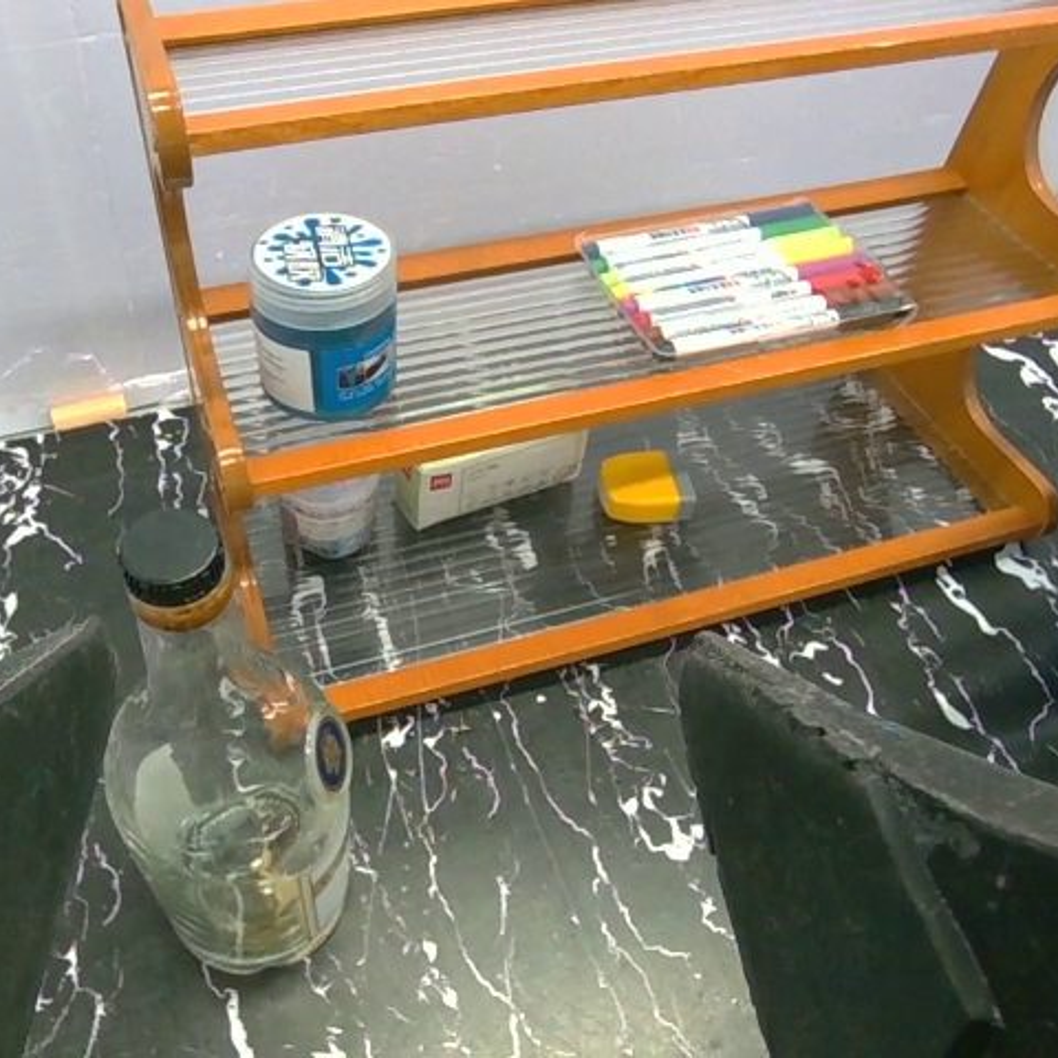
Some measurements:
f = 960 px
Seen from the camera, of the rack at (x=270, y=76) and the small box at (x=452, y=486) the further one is the small box.
